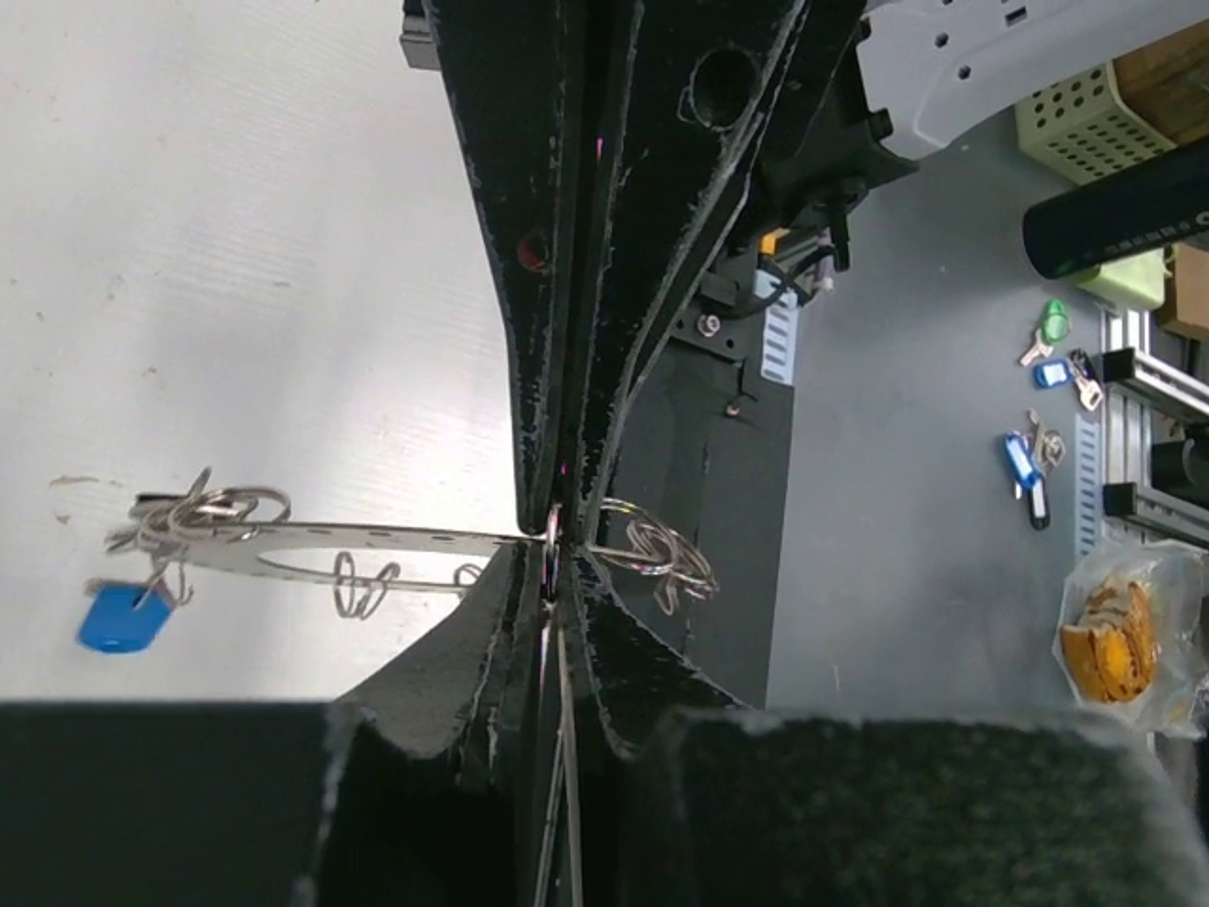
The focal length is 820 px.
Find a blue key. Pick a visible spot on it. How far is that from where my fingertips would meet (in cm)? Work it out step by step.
Where the fingertips would meet: pixel (550, 562), depth: about 14.9 cm
Blue key: pixel (127, 615), depth: about 34.2 cm
Forward = object depth - fingertip depth = 34.2 - 14.9 = 19.3 cm
Right of the fingertips: about -18.0 cm
Down from the fingertips: about 4.7 cm
Total distance = sqrt(forward^2 + right^2 + down^2) = sqrt(19.3^2 + (-18.0)^2 + 4.7^2) = 26.8 cm
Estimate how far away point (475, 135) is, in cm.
10.8
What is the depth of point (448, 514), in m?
0.418
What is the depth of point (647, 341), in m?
0.127
